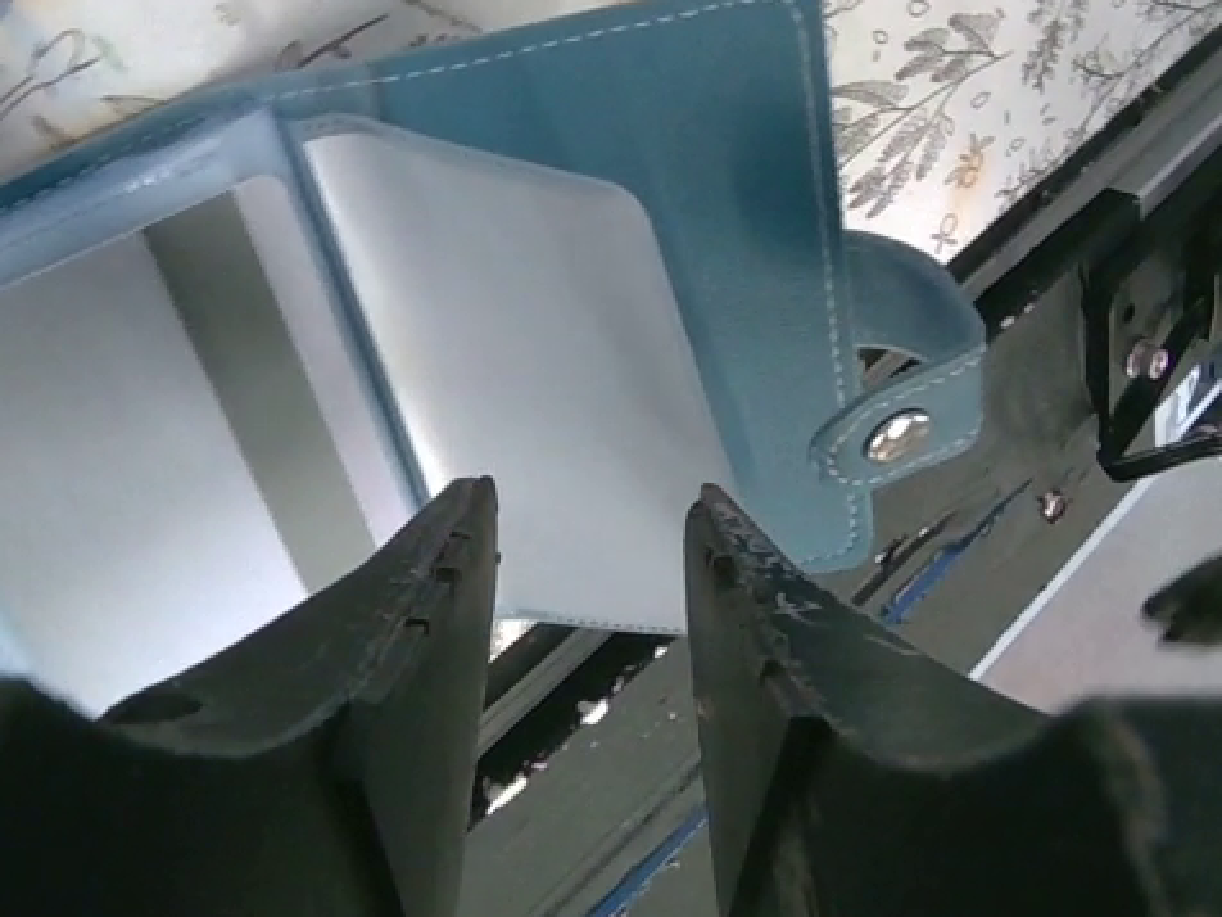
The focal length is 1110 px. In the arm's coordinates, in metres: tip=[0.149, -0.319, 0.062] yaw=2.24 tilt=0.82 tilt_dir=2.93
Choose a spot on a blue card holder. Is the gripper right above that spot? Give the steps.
Blue card holder: pixel (661, 96)
Going straight down, the gripper lands at: (457, 427)
Error right in the image: about 0.019 m
Error up in the image: about 0.051 m
Image right, in the arm's axes = (cos(yaw), sin(yaw)) = (cos(2.24), sin(2.24)) = (-0.620, 0.784)
Image up, in the arm's axes = (-sin(yaw), cos(yaw)) = (-0.784, -0.620)
Move = error right * image right + error up * image up = 0.019 * (-0.620, 0.784) + 0.051 * (-0.784, -0.620) = (-0.052, -0.017) m
Target = tip + move = (0.149, -0.319) + (-0.052, -0.017) = (0.097, -0.336) m
Length of the move = sqrt((-0.052)^2 + (-0.017)^2) = 0.055 m
Lined up (within 0.02 m)? 0.055 >= 0.02, so no
